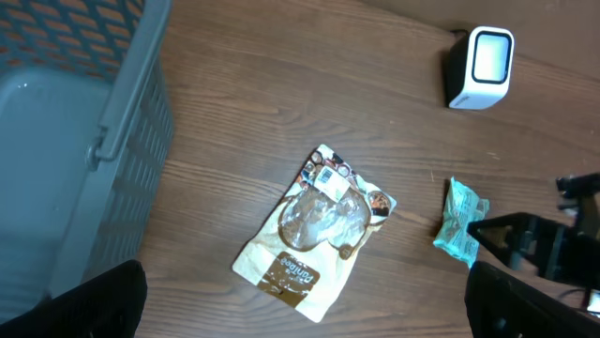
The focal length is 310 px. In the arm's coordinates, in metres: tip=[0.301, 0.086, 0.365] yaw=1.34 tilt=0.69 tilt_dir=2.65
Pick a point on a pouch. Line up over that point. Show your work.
Pouch: pixel (314, 225)
Spot straight below the gripper: (248, 244)
Error right in the image: about 0.095 m
Error up in the image: about 0.028 m
Image right, in the arm's axes = (cos(yaw), sin(yaw)) = (cos(1.34), sin(1.34)) = (0.229, 0.973)
Image up, in the arm's axes = (-sin(yaw), cos(yaw)) = (-0.973, 0.229)
Move = error right * image right + error up * image up = 0.095 * (0.229, 0.973) + 0.028 * (-0.973, 0.229) = (-0.005, 0.099) m
Goal = tip + move = (0.301, 0.086) + (-0.005, 0.099) = (0.296, 0.185) m
Distance to move = sqrt((-0.005)^2 + 0.099^2) = 0.099 m
Lined up before moving (within 0.02 m)? 0.099 >= 0.02, so no
